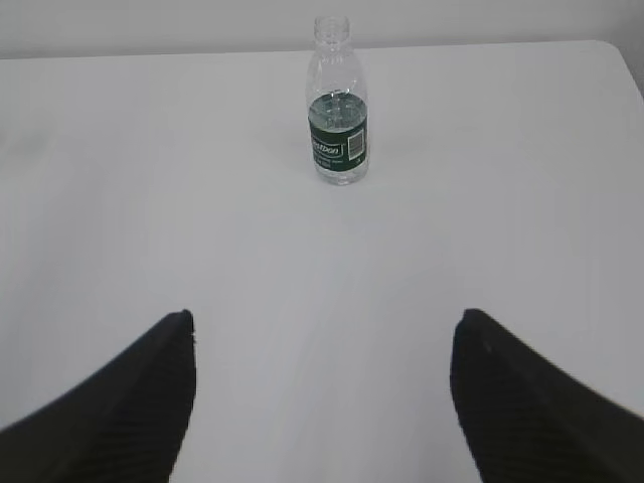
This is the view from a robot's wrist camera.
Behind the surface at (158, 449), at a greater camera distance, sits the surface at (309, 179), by 17.4 inches.
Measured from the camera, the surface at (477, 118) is 22.7 inches away.
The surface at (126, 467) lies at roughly 3.3 inches from the camera.
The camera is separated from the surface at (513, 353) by 3.7 inches.
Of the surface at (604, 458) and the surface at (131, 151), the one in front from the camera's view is the surface at (604, 458).
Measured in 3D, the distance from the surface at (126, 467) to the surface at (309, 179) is 18.3 inches.
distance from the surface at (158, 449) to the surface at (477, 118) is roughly 21.6 inches
